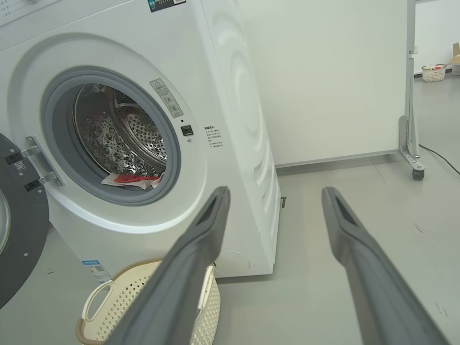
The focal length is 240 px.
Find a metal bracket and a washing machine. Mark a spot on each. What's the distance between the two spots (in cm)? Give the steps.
Metal bracket: at (404, 150), depth ~ 96.8 cm
Washing machine: at (65, 92), depth ~ 43.6 cm
Difference in the image plane ~ 95.9 cm
Depth difference = 96.8 - 43.6 = 53.2 cm
Straight-line distance = sqrt(difference in the image plane**2 + depth difference**2) = sqrt(95.9**2 + 53.2**2) = 109.7 cm
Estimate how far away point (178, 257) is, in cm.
7.3
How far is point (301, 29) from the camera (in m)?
0.81
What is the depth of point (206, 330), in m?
0.46
